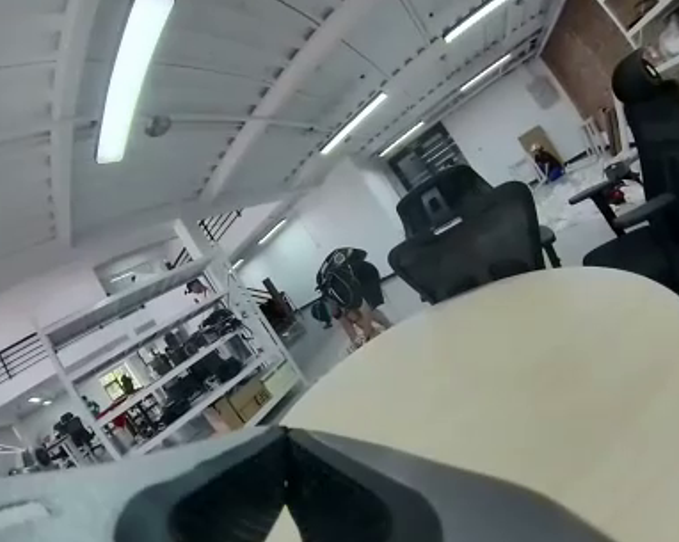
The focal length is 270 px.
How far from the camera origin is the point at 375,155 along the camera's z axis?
528.4 cm

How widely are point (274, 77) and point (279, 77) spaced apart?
0.05 meters

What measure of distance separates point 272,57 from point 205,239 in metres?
2.14

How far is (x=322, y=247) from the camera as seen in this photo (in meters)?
5.07

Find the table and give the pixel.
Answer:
(546, 382)

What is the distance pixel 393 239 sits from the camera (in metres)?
4.76

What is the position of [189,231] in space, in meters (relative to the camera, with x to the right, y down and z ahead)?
(-1.814, -0.515, 2.958)

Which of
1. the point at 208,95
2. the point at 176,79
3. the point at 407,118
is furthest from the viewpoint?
the point at 407,118

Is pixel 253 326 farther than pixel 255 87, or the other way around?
pixel 253 326

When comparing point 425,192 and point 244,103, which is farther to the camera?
point 244,103

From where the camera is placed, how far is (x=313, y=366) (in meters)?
3.27

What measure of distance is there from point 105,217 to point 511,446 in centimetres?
337.3

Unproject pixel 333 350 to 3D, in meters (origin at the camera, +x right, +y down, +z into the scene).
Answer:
(-0.065, 1.063, 3.494)

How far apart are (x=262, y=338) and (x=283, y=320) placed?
2.72 m

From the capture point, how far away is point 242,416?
7.010 feet

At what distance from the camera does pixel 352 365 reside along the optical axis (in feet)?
2.91

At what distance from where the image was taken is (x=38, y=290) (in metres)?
4.10

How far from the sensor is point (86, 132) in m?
1.29
